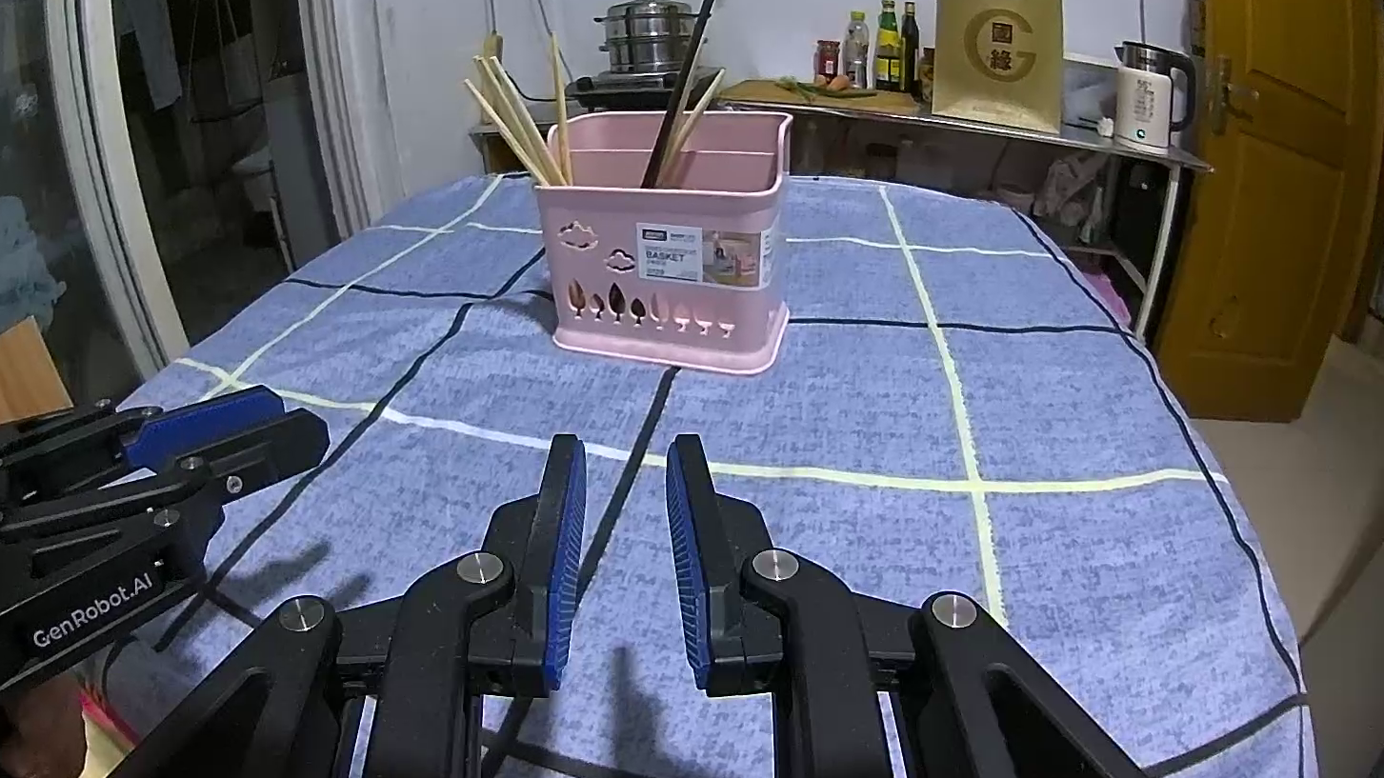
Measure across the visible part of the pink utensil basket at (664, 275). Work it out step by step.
Actual size ~ 14.1 cm
Edges: (544, 239), (778, 243)
Apparent size = sqrt((778 - 544)**2 + (243 - 239)**2) = 234 px
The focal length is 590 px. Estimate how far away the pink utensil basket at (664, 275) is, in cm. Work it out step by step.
Distance = focal length * actual size / apparent size = 590 * 14.1 / 234 = 35.6 cm
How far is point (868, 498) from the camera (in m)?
0.240
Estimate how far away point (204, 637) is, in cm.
17.9
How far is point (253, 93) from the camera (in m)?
2.522
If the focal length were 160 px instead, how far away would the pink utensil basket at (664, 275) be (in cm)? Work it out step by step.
Distance = focal length * actual size / apparent size = 160 * 14.1 / 234 = 9.6 cm
